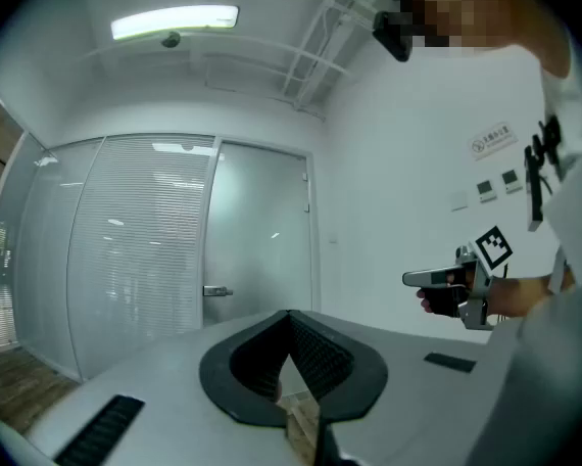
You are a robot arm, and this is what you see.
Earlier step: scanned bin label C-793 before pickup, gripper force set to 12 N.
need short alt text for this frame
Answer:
Gripper view of a white room with frosted glass door
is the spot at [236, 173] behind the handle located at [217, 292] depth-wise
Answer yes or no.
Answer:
Yes.
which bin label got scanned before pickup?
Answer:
The scanned bin label was C-793.
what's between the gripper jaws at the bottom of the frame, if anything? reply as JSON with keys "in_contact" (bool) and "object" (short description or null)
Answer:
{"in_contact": true, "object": "light brown, wood-coloured piece"}
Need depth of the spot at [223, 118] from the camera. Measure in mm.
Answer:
I'd estimate 1192 millimetres.
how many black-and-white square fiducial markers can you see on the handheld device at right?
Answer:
just one
